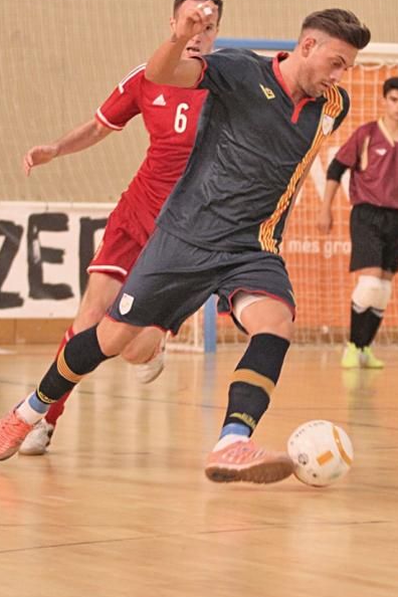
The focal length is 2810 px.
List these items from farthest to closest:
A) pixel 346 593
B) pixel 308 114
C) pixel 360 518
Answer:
1. pixel 308 114
2. pixel 360 518
3. pixel 346 593

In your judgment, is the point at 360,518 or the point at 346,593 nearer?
the point at 346,593

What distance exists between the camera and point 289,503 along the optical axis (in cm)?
768

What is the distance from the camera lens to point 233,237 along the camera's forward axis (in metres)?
8.42

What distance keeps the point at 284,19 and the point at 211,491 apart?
16278 millimetres

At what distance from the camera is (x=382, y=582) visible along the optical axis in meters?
5.62

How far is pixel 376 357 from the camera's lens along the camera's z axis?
20.2m

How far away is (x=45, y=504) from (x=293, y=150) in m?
1.58

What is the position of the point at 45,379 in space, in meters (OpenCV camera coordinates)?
(-0.50, 0.26, 9.08)

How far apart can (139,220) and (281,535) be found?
3.78 metres

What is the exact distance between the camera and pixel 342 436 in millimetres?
8159

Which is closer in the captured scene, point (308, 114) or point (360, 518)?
point (360, 518)

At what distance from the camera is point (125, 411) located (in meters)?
12.4

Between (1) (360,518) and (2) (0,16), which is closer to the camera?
(1) (360,518)

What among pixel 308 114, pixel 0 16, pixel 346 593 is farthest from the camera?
pixel 0 16

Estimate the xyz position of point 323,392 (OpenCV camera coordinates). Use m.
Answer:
(0.63, 0.48, 14.31)

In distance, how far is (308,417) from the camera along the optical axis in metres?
11.9

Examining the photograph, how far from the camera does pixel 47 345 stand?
21.6 meters

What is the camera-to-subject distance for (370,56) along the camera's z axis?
70.5 ft

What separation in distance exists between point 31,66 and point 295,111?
46.6ft

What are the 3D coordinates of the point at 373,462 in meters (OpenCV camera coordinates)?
(0.58, 0.55, 9.33)

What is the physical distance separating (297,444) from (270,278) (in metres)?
0.54

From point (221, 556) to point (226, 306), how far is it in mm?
2446
